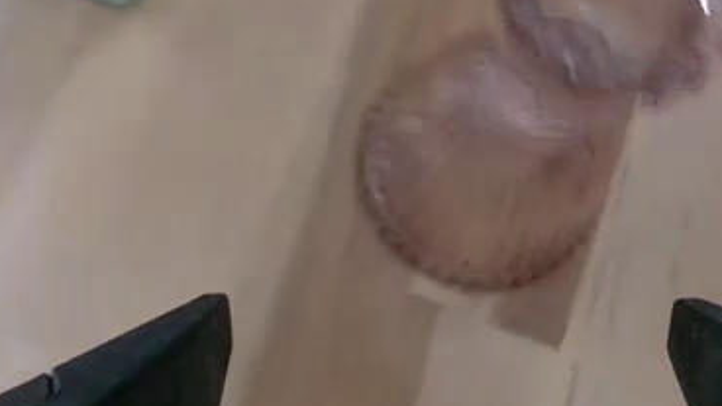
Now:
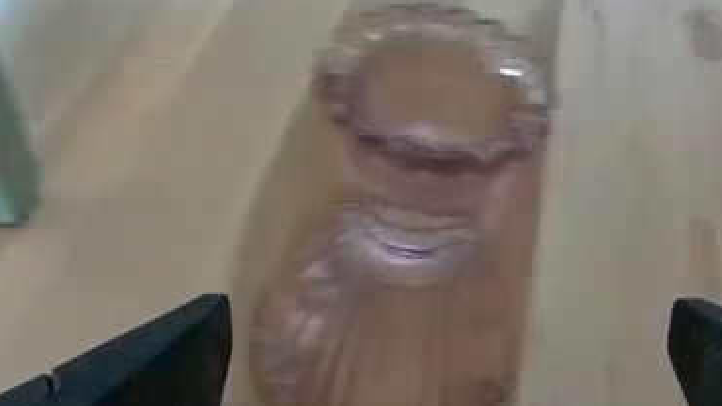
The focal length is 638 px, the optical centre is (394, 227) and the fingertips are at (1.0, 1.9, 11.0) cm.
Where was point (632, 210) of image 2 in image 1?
out of view
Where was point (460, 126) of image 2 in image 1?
[623, 14]
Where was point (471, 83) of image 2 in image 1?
out of view
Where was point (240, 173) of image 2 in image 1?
out of view
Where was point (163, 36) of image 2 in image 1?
out of view
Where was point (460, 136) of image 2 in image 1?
[620, 24]
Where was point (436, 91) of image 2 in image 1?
out of view
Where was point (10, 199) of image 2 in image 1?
out of view
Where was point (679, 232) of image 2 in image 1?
out of view
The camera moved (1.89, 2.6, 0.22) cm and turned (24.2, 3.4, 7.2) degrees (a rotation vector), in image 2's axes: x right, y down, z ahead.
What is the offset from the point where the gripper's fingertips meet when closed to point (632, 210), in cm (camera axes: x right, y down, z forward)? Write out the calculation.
Same point in image 1: out of view, so can't triangulate
Depth by eye ≈ 21.0 cm
Right of the camera = (x − centre x) × depth / focal length = (632 − 394) × 21.0 / 638 = 7.8 cm
Down from the camera = (y − centre y) × depth / focal length = (210 − 227) × 21.0 / 638 = -0.6 cm
Offset = (right, down, depth) − fingertips = (7.8, -0.6, 21.0) − (1.0, 1.9, 11.0) = (6.8, -2.5, 10.0) cm
Would closing now pinch that exact spot? no
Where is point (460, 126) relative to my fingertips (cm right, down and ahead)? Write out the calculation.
Same point in image 1: (623, 14)
Lens distortion: small
Corrected for the turn = (623, 14) rotated by (-24.2, -3.4, -7.2) degrees = (560, 269)
Disparity in y = 269 − 126 = 143 px
Pixels from centre = 269 − 227 = 42 px
Depth = (focal length × move down − pixels from centre × move ahead) / disparity = (638 × 2.6 − 42 × 0.22) / 143 = (1658.8 − 9.24) / 143 = 1649.56 / 143 = 11.5 cm
Right of the camera = (x − centre x) × depth / focal length = (460 − 394) × 11.5 / 638 = 1.2 cm
Down from the camera = (y − centre y) × depth / focal length = (126 − 227) × 11.5 / 638 = -1.8 cm
Offset = (right, down, depth) − fingertips = (1.2, -1.8, 11.5) − (1.0, 1.9, 11.0) = (0.2, -3.7, 0.5) cm
Would closing now pinch that exact spot? no
